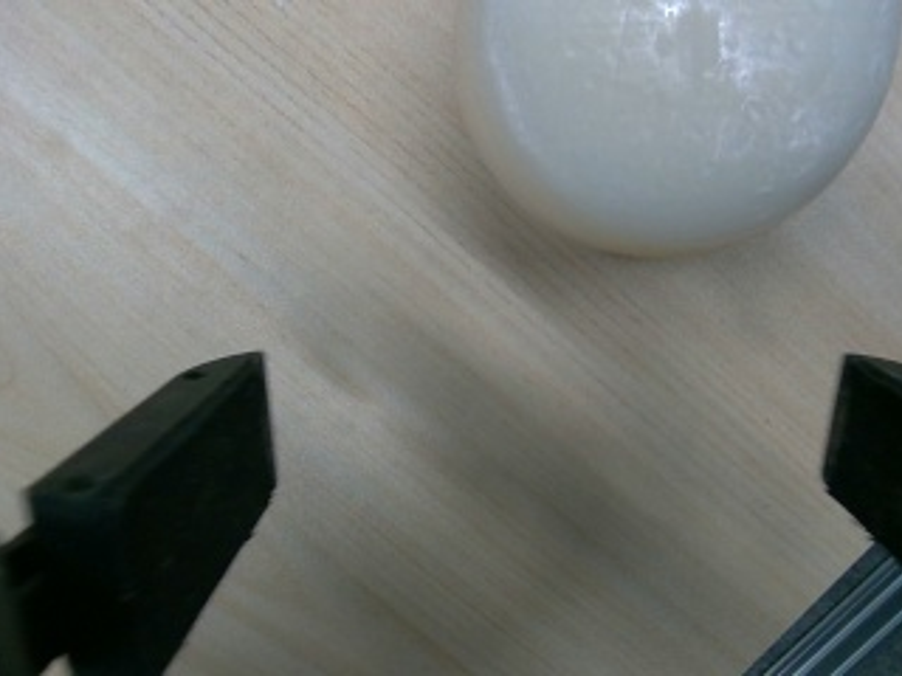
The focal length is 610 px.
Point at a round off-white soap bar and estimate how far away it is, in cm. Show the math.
Position in the image: (669, 116)
Opposite edges: (466, 126), (869, 126)
Span in the image = 869 − 466 = 403 px
Real span ≈ 5.9 cm
Distance from the camera = focal length × real span / span in the image = 610 × 5.9 / 403 = 8.9 cm
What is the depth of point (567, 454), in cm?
13.6
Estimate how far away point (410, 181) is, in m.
0.124
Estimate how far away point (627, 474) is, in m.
0.138
